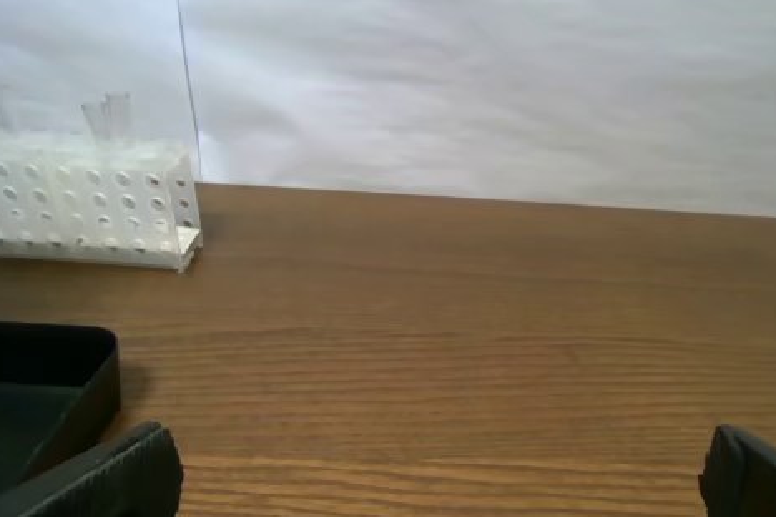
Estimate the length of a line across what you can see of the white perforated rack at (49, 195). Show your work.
Real size ≈ 10.1 cm
Opposite edges: (55, 259), (63, 134)
Size in the image = √((63 − 55)² + (259 − 134)²) = 125 px
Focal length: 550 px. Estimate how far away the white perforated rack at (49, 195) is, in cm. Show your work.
Depth = focal length × real size / size in the image = 550 × 10.1 / 125 = 44.4 cm
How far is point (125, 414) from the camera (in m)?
0.322
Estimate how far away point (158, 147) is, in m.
0.448
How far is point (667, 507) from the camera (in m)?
0.303
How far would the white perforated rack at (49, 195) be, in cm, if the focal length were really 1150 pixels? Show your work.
Depth = focal length × real size / size in the image = 1150 × 10.1 / 125 = 92.9 cm
